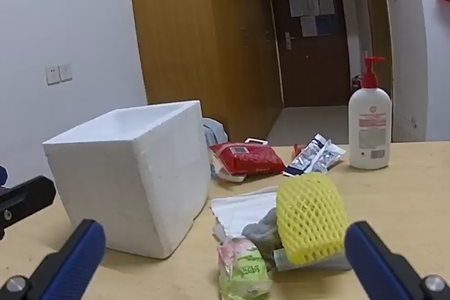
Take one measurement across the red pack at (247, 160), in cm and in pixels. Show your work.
Physical span ≈ 5.8 cm
Edges: (245, 143), (250, 174)
Apparent span = sqrt((250 - 245)^2 + (174 - 143)^2) = 31 px
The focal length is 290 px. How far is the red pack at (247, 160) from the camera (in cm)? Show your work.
Depth = focal length * physical span / apparent span = 290 * 5.8 / 31 = 54.3 cm
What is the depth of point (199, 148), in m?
0.43
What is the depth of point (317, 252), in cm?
23.7
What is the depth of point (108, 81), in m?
1.63
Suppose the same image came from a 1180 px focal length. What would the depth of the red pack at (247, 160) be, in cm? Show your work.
Depth = focal length * physical span / apparent span = 1180 * 5.8 / 31 = 220.8 cm
